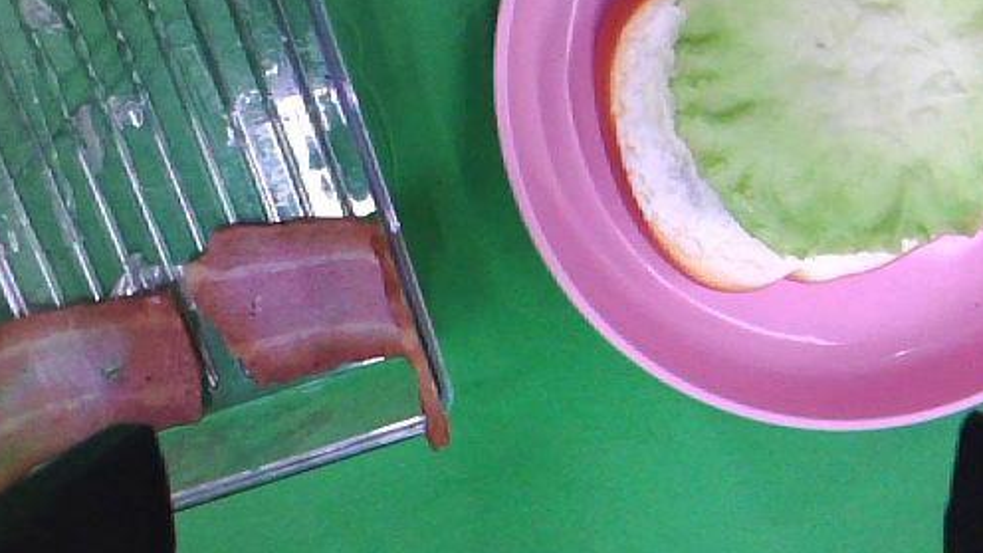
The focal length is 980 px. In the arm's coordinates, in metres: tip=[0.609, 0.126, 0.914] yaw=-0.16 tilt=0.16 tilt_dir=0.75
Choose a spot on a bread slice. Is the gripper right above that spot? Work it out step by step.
Bread slice: at (688, 222)
Where the gripper would land: (491, 192)
Gap right in the picture: about 0.055 m
Gap up in the picture: about -0.004 m
Picture right, in the arm's axes = (cos(yaw), sin(yaw)) = (cos(-0.16), sin(-0.16)) = (0.987, -0.159)
Picture up, in the arm's axes = (-sin(yaw), cos(yaw)) = (0.159, 0.987)
Move = gap right * picture right + gap up * picture up = 0.055 * (0.987, -0.159) + (-0.004) * (0.159, 0.987) = (0.054, -0.013) m
Target = tip + move = (0.609, 0.126) + (0.054, -0.013) = (0.663, 0.113) m
Length of the move = sqrt(0.054^2 + (-0.013)^2) = 0.056 m
Lined up (within 0.02 m)? 0.056 >= 0.02, so no
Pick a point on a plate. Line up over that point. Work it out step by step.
Plate: at (912, 341)
Where the gripper would land: (491, 192)
Gap right in the picture: about 0.132 m
Gap up in the picture: about -0.046 m
Picture right, in the arm's axes = (cos(yaw), sin(yaw)) = (cos(-0.16), sin(-0.16)) = (0.987, -0.159)
Picture up, in the arm's axes = (-sin(yaw), cos(yaw)) = (0.159, 0.987)
Move = gap right * picture right + gap up * picture up = 0.132 * (0.987, -0.159) + (-0.046) * (0.159, 0.987) = (0.123, -0.066) m
Target = tip + move = (0.609, 0.126) + (0.123, -0.066) = (0.732, 0.060) m
Length of the move = sqrt(0.123^2 + (-0.066)^2) = 0.140 m
Lined up already (within 0.02 m)? 0.140 >= 0.02, so no
